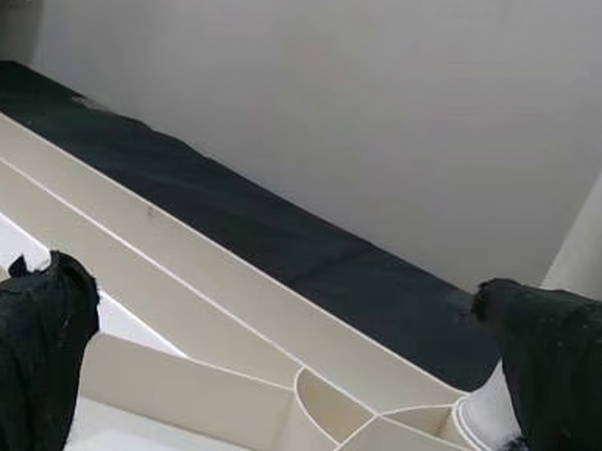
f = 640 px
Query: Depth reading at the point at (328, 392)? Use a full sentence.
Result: Measured from the camera, the point at (328, 392) is 271 mm away.
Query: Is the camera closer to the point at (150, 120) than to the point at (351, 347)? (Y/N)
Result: N
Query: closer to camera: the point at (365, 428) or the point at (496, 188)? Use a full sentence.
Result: Comparing how far the point at (365, 428) and the point at (496, 188) are from the camera, the nearer is the point at (365, 428).
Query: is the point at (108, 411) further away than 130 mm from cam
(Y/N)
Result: Y
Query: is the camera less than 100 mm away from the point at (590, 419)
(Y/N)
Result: Y
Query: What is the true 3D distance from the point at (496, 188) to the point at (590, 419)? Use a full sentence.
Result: The segment joining the point at (496, 188) and the point at (590, 419) has a length of 487 mm.
